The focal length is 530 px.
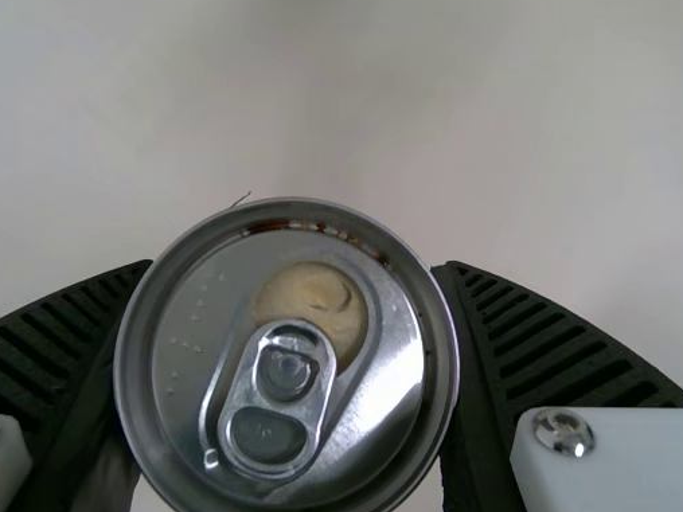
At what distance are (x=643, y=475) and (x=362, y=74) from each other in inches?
10.92

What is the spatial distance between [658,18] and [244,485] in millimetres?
339

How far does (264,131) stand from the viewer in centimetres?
30.4

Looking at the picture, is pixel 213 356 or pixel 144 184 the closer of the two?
pixel 213 356

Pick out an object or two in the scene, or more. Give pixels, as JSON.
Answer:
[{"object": "can", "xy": [363, 433]}]

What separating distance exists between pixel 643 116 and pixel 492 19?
0.334 feet

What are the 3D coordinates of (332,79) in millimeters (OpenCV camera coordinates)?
(-5, -104, 306)

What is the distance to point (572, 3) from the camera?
0.994ft

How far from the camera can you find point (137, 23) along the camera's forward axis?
1.054 feet

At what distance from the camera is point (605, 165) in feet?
0.942

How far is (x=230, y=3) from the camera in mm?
319

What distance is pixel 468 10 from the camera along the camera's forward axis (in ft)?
1.007

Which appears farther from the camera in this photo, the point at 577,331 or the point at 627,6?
the point at 627,6

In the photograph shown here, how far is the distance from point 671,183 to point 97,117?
1.092ft

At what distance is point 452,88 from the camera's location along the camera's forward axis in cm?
30.0

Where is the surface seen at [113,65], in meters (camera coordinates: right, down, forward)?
(-0.142, -0.119, 0.318)

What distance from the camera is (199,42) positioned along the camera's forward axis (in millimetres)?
316

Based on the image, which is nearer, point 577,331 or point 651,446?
point 651,446
